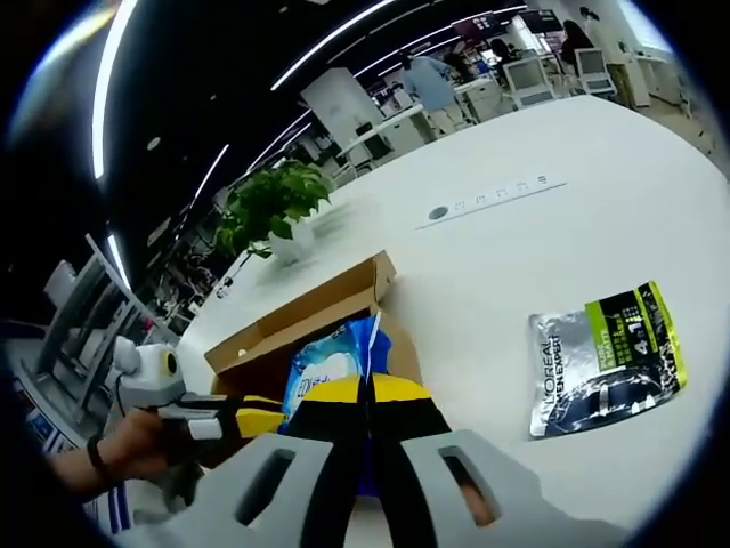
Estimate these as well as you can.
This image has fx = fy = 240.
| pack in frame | Yes. |
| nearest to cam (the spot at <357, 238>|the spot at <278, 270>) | spot at <357, 238> |
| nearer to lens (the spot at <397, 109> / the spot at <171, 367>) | spot at <171, 367> |
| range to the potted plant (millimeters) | 590 |
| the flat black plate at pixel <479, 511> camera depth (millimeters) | Not in this picture. |
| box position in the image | <302, 303> |
